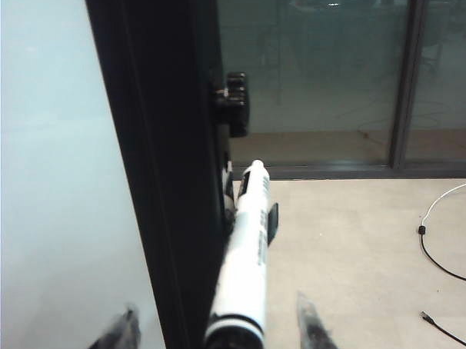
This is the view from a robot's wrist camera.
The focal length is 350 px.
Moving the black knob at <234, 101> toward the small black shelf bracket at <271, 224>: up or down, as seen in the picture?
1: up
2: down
2
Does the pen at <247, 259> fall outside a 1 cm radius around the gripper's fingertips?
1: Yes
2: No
1
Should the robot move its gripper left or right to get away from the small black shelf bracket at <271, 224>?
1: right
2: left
2
